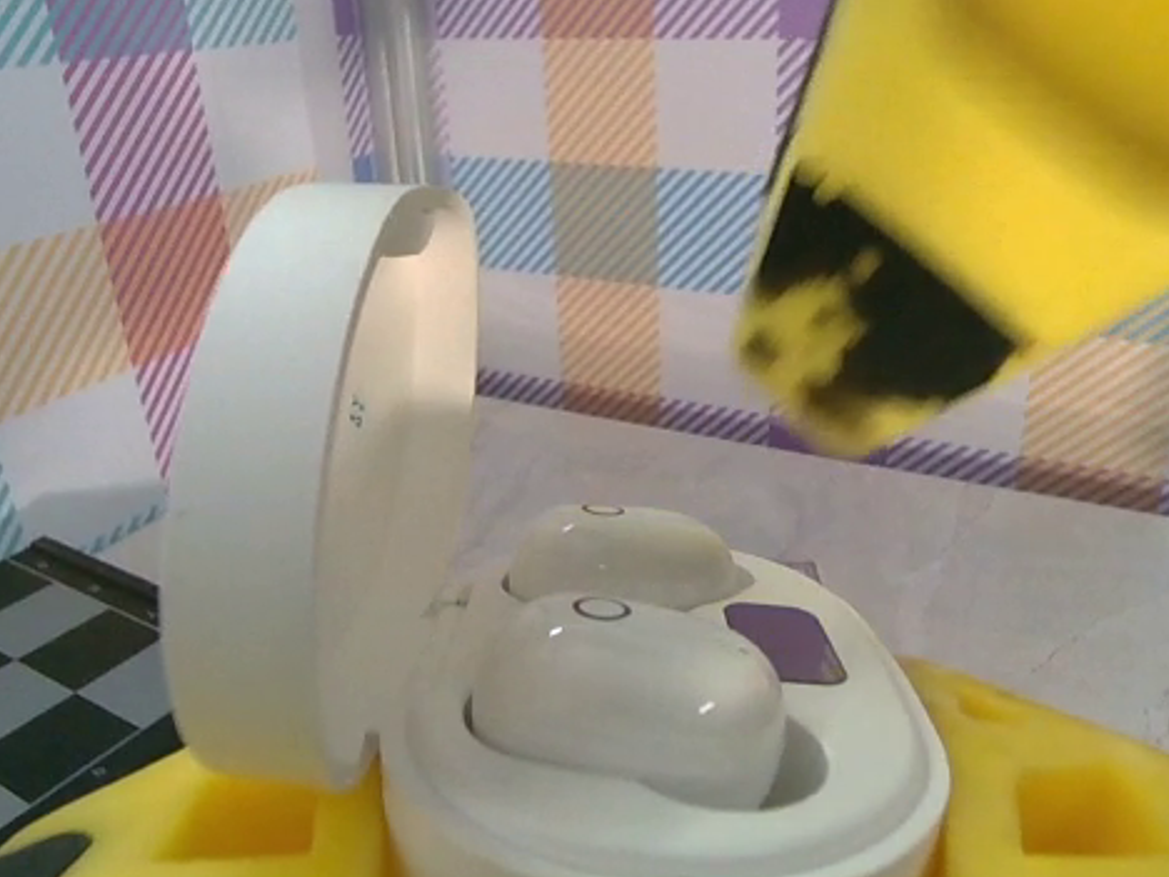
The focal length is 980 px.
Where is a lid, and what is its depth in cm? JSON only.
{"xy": [323, 443], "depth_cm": 5.0}
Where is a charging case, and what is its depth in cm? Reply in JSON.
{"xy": [283, 485], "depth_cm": 5.0}
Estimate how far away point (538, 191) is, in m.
0.746
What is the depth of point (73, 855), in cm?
5.7
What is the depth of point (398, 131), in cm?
74.5
